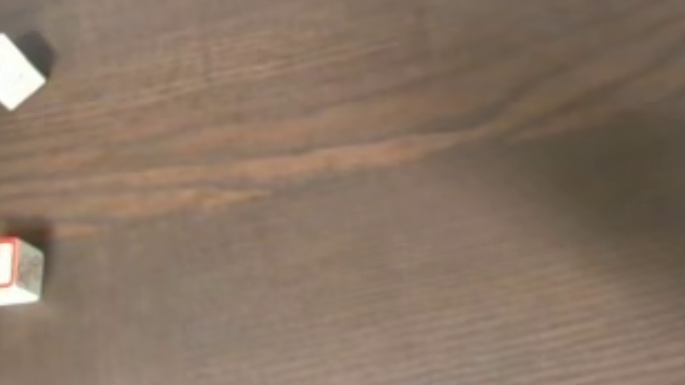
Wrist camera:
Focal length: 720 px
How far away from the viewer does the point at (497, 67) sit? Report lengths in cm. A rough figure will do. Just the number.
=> 43
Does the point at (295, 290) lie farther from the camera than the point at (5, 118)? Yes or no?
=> No
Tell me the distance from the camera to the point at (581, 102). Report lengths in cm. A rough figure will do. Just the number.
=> 42
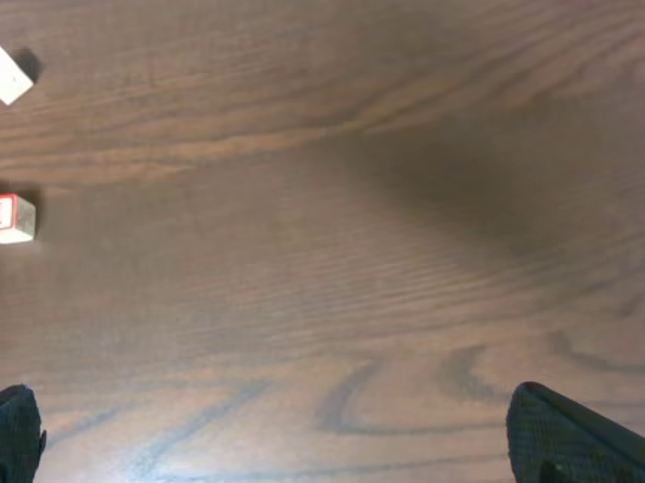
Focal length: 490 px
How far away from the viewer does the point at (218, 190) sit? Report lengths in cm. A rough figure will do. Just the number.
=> 39
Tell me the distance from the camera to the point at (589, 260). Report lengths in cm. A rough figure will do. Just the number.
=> 38
